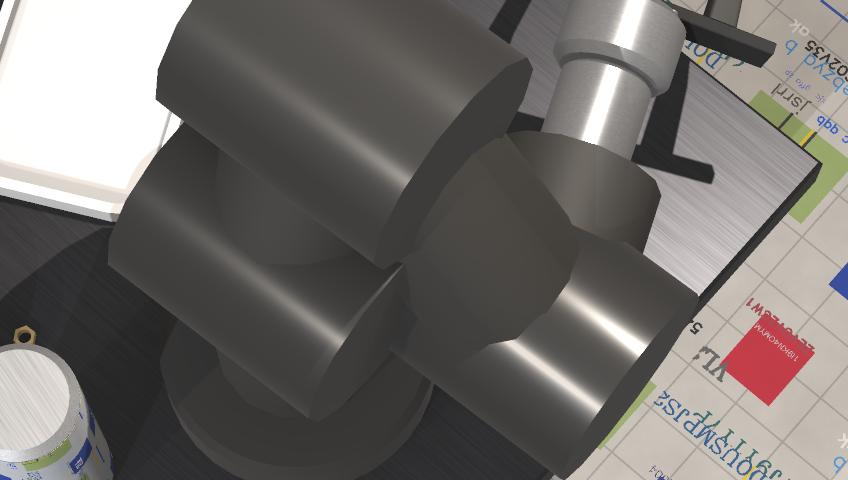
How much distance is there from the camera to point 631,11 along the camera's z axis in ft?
3.694

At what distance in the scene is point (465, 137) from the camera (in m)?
0.974

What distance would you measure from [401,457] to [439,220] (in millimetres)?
242

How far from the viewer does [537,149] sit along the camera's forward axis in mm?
1099

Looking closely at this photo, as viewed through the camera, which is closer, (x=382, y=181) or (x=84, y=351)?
(x=382, y=181)

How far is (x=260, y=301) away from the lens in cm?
102.9

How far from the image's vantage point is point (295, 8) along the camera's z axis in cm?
95.5

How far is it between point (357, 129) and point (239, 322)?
0.425 ft

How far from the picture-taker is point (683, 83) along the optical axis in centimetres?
128.3

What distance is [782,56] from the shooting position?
6.437ft

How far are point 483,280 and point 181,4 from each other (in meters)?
0.327

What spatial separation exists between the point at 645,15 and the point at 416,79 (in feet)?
0.693

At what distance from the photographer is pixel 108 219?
125.7 cm

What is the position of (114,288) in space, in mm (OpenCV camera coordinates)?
(-152, 24, 1248)

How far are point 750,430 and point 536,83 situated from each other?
650 millimetres

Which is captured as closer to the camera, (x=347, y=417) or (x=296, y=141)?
(x=296, y=141)

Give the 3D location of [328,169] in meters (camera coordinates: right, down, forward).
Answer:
(-0.036, -0.026, 0.955)

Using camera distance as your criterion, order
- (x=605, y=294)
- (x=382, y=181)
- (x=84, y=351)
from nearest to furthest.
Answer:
(x=382, y=181)
(x=605, y=294)
(x=84, y=351)

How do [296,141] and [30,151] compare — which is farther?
[30,151]

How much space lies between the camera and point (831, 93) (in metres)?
1.952

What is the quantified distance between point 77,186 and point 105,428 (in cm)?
12.4

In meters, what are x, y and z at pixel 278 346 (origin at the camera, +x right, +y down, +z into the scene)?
(-0.059, 0.043, 1.034)

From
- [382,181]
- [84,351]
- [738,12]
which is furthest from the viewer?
[84,351]
